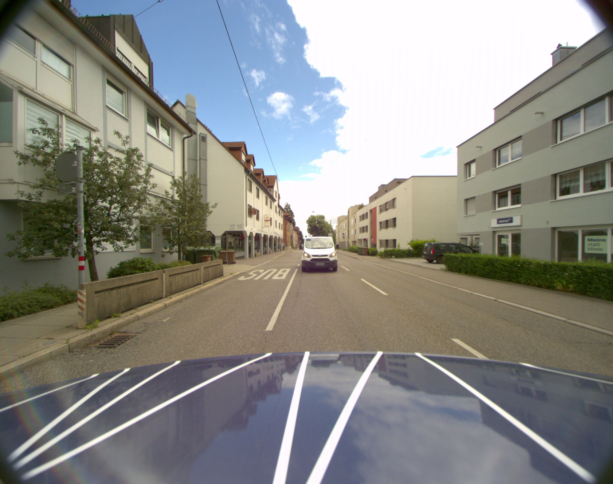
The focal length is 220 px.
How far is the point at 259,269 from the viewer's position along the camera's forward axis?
14854 millimetres

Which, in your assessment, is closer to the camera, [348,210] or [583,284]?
[583,284]

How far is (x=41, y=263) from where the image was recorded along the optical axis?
6178 mm

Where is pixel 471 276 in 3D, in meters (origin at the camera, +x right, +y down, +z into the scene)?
(7.69, 1.51, 10.12)

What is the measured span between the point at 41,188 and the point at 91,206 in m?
1.77

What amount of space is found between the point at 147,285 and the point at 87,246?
8.30 ft

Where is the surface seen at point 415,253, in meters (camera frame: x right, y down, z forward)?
(10.76, 0.90, 21.56)

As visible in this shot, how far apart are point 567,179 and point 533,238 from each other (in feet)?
10.2

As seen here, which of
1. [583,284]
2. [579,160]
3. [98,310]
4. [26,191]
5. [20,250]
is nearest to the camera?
[98,310]

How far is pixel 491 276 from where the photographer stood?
8863 mm

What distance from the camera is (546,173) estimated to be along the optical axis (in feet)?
36.2

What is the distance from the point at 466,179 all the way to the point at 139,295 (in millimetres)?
21025

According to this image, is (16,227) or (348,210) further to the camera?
(348,210)

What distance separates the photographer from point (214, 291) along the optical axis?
315 inches

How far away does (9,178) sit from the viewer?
17.1 ft

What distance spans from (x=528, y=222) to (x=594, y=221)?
9.16 feet

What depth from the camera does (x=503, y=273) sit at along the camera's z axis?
828cm

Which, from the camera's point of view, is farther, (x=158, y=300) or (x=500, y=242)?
(x=500, y=242)

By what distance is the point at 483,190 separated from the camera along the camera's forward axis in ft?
49.1

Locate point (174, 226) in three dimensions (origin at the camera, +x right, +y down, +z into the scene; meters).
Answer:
(-6.28, -0.82, 10.15)

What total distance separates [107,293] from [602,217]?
17037mm

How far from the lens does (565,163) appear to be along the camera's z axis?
33.6 feet

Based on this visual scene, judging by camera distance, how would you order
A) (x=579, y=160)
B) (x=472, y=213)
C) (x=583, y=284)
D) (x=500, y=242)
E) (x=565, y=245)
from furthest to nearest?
(x=472, y=213) > (x=500, y=242) > (x=565, y=245) > (x=579, y=160) > (x=583, y=284)
